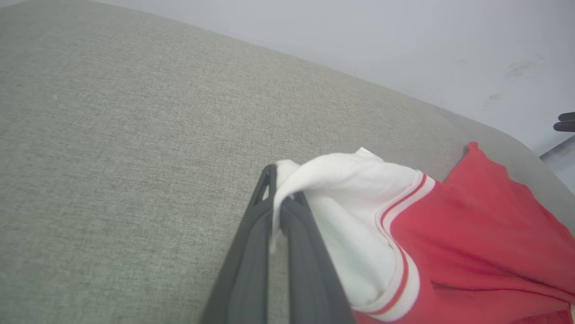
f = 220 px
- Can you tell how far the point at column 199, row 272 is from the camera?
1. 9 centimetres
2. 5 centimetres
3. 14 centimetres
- 3. 14 centimetres
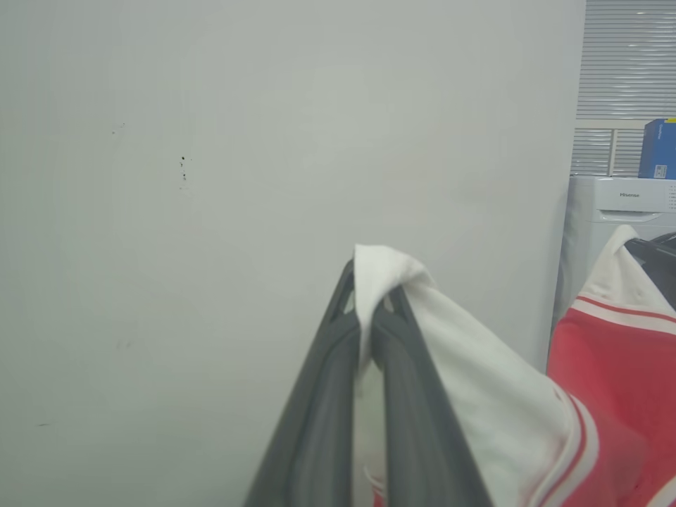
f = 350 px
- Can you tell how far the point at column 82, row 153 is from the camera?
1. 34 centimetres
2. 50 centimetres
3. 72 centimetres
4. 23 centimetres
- 2. 50 centimetres
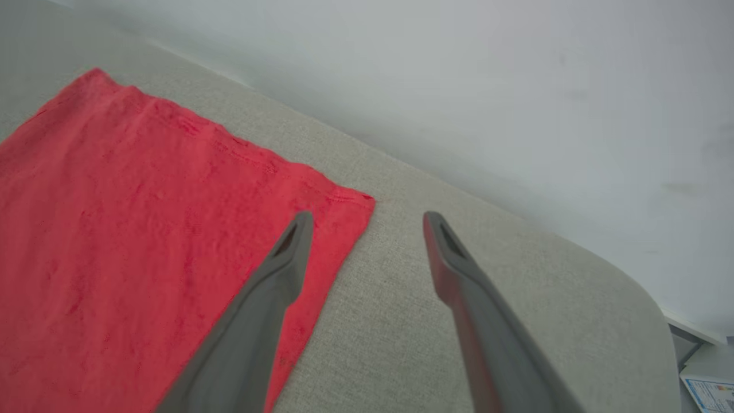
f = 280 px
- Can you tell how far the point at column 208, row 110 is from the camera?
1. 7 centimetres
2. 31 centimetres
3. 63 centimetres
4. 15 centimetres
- 2. 31 centimetres
